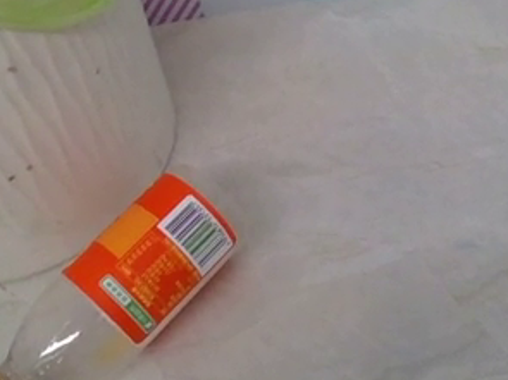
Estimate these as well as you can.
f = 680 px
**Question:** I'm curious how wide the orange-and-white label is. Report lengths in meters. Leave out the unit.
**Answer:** 0.074

